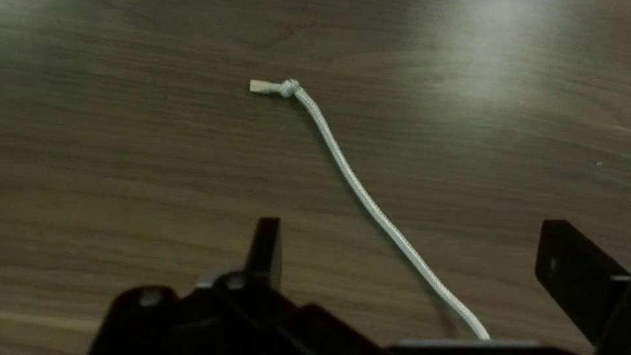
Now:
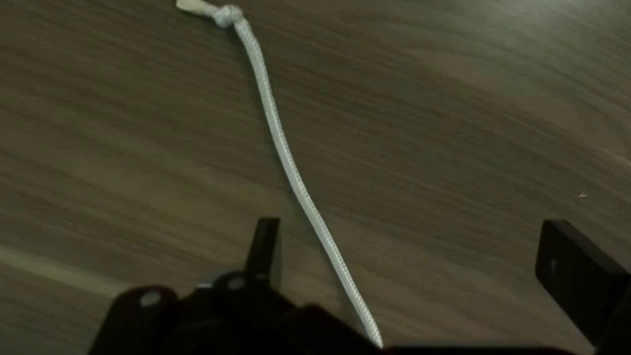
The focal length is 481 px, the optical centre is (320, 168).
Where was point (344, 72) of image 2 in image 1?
[383, 111]
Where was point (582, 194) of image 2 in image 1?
[599, 162]
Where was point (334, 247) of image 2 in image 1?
[417, 255]
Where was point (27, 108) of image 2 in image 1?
[147, 196]
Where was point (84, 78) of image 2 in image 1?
[188, 161]
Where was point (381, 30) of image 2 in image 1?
[401, 74]
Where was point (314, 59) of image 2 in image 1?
[358, 106]
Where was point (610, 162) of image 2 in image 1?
[608, 131]
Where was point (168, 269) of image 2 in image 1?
hidden
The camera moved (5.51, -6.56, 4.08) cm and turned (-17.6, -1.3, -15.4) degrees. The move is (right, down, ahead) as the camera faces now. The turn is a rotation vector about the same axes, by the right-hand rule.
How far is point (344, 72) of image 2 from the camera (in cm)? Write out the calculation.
Match in image 1: (383, 111)
Lens distortion: small
With the camera's turn undone = (383, 111) rotated by (17.6, 1.3, 15.4) degrees = (435, -25)
Shift in y = -25 - 72 = -97 px
Pixels from centre = -25 - 168 = -193 px
Depth = (focal length × move down - pixels from centre × move ahead) / shift = (481 × (-6.56) - (-193) × 4.08) / (-97) = (-3155.36 - (-787.44)) / (-97) = -2367.92 / (-97) = 24.4 cm
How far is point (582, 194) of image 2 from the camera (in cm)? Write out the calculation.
Match in image 1: (599, 162)
Lens distortion: small
With the camera's turn undone = (599, 162) rotated by (17.6, 1.3, 15.4) degrees = (633, 91)
Shift in y = 91 - 194 = -103 px
Pixels from centre = 91 - 168 = -77 px
Depth = (focal length × move down - pixels from centre × move ahead) / shift = (481 × (-6.56) - (-77) × 4.08) / (-103) = (-3155.36 - (-314.16)) / (-103) = -2841.2 / (-103) = 27.6 cm
